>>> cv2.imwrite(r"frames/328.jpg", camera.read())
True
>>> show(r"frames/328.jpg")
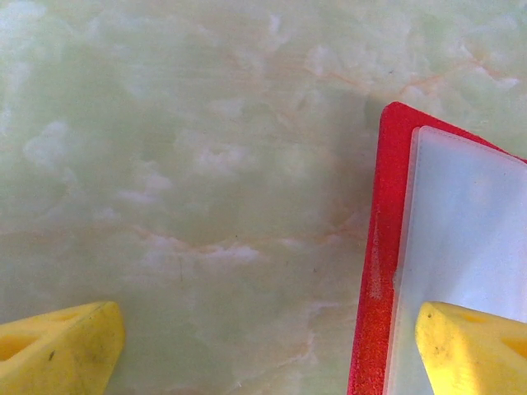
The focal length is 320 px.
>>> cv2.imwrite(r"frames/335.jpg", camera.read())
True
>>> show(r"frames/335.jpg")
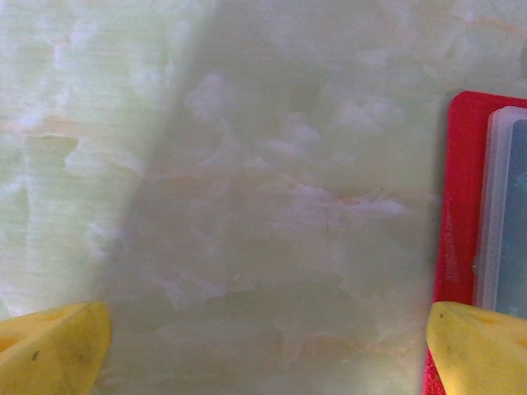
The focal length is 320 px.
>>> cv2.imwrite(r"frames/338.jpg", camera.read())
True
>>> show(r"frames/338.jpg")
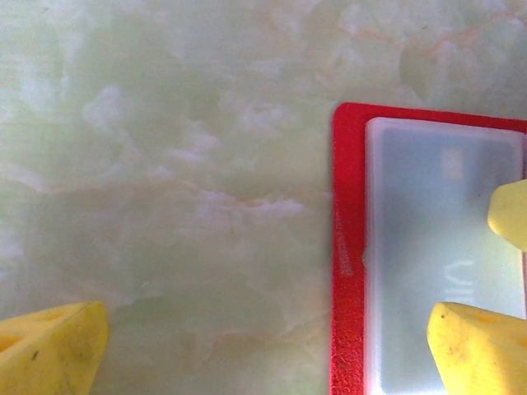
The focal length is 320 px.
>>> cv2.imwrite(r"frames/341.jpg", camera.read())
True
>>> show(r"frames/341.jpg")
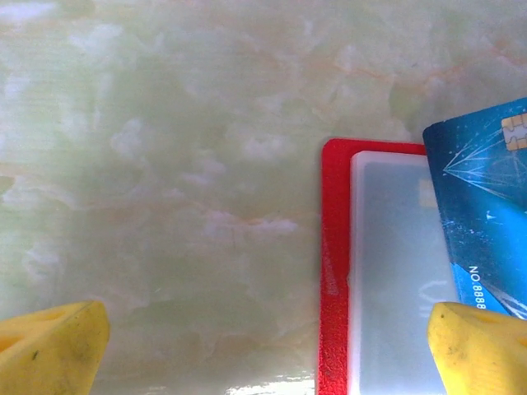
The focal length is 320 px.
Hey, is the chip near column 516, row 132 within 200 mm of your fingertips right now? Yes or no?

yes

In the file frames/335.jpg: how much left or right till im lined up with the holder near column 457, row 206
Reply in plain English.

For the holder near column 457, row 206: 59 mm to the right.

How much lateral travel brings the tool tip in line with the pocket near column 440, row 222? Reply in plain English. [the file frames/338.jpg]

Estimate: 61 mm to the right.

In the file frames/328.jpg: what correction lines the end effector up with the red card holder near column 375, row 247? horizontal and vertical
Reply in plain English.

Shift 36 mm to the right and 6 mm up.

